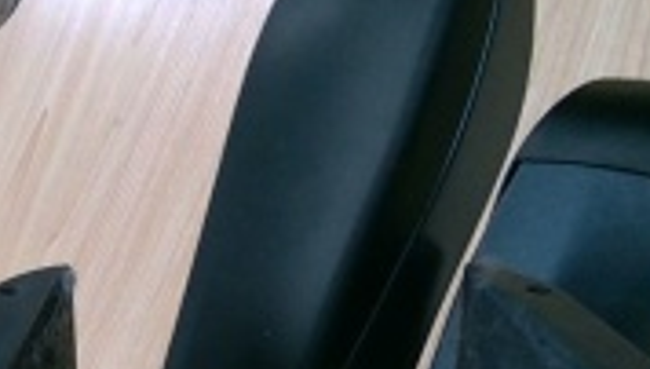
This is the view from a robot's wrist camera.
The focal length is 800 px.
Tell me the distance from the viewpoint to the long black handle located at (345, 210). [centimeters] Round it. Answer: 10 cm.
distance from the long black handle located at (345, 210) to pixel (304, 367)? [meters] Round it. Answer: 0.02 m.
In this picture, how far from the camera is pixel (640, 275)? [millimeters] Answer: 163 mm.
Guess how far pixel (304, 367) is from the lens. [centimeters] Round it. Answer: 10 cm.
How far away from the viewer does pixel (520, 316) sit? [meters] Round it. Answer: 0.09 m.
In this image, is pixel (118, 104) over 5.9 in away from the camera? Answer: Yes.
